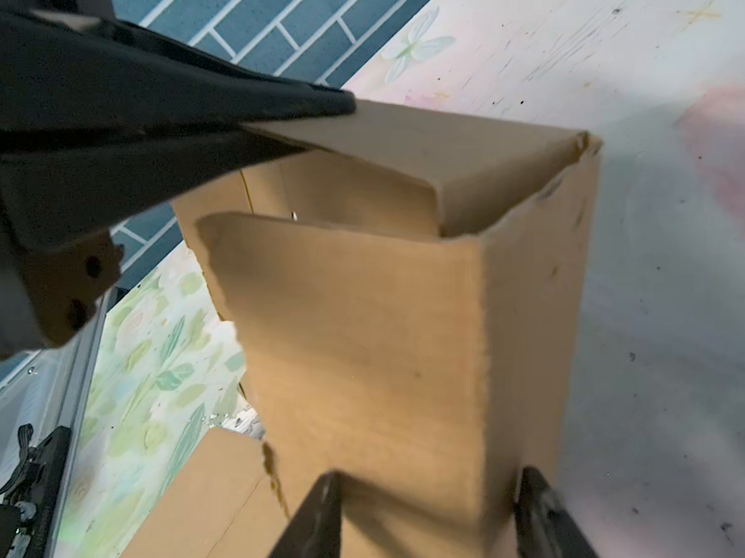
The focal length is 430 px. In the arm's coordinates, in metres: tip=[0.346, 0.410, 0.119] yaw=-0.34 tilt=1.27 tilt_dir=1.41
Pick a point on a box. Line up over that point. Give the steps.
Box: at (396, 396)
Spot straight below the gripper: (417, 491)
Offset right in the image ≈ 0.013 m (measured in the arm's xy plane; from this camera angle, the point appears left of the landing spot)
Offset up in the image ≈ 0.006 m
Image right, in the arm's axes = (cos(yaw), sin(yaw)) = (cos(-0.34), sin(-0.34)) = (0.943, -0.333)
Image up, in the arm's axes = (-sin(yaw), cos(yaw)) = (0.333, 0.943)
Move = offset right × image right + offset up × image up = 0.013 × (0.943, -0.333) + 0.006 × (0.333, 0.943) = (0.014, 0.001) m
Target = tip + move = (0.346, 0.410) + (0.014, 0.001) = (0.360, 0.411) m
Length of the move = √(0.014² + 0.001²) = 0.014 m
Lined up before the move (within 0.02 m)? 0.014 < 0.02, so yes
